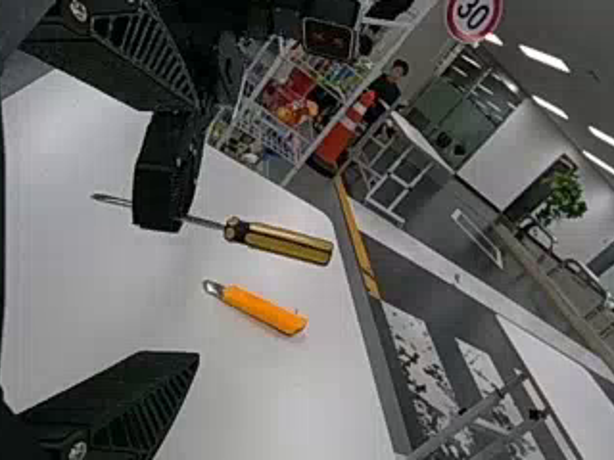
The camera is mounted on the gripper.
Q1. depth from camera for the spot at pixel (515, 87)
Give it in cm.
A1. 648.6 centimeters

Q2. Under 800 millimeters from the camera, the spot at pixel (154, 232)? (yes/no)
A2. yes

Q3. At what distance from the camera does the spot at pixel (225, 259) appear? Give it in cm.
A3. 63.3 centimeters

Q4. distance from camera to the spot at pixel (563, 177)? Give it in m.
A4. 6.591 meters

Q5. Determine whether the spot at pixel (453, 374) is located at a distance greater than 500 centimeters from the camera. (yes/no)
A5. no

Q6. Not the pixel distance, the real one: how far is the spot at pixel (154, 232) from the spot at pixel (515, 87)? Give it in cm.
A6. 731.8 centimeters

